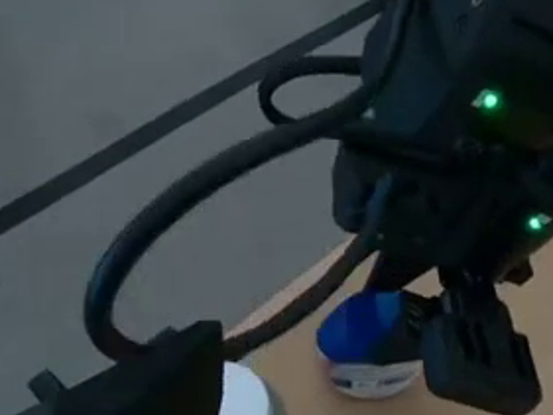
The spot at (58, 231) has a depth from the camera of 1.66 m.
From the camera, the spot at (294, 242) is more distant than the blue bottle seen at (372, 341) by 1.25 m.
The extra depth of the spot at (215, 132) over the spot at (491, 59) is 1.64 m.
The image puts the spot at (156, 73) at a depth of 2.00 m.
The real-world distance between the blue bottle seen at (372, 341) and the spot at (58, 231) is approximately 1.44 m.
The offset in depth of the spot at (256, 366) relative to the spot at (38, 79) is -1.55 m.
